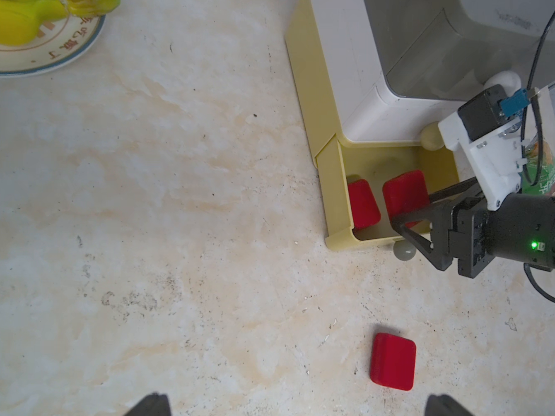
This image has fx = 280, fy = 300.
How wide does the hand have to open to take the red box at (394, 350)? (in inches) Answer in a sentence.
The real-world width of the red box at (394, 350) is close to 2.2 in.
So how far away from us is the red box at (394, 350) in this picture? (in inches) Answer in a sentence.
The camera sees the red box at (394, 350) at a depth of 13.4 in.
